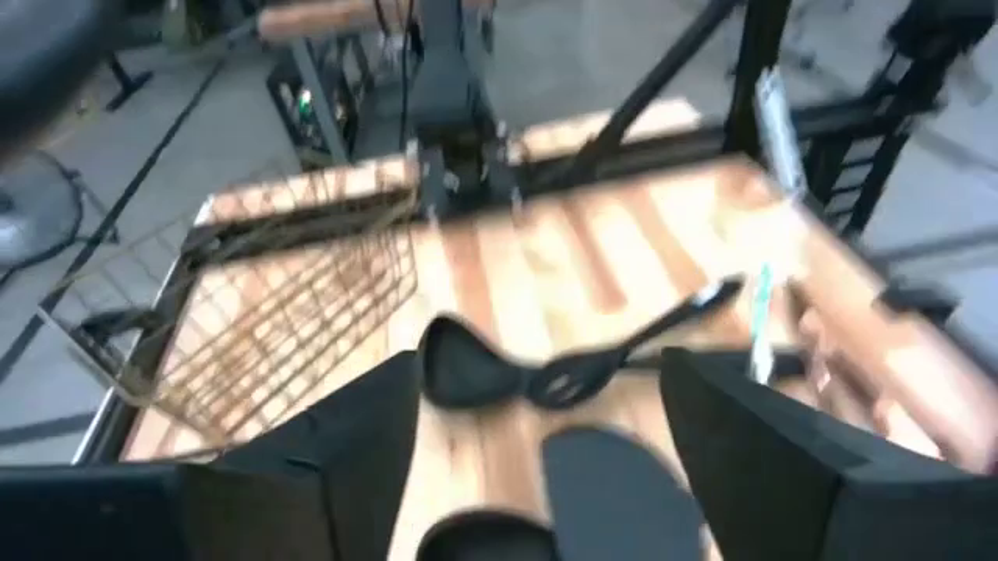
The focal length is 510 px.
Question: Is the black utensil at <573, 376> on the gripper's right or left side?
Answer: Relative to my fingers, the black utensil at <573, 376> is on my right.

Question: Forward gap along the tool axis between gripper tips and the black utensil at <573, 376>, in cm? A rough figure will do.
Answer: The forward distance from the fingertips along the tool axis to the black utensil at <573, 376> is 28 cm.

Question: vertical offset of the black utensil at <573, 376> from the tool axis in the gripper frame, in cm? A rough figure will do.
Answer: The up/down move of the end effector in its own frame that lines it up with the black utensil at <573, 376> is 16 cm down.

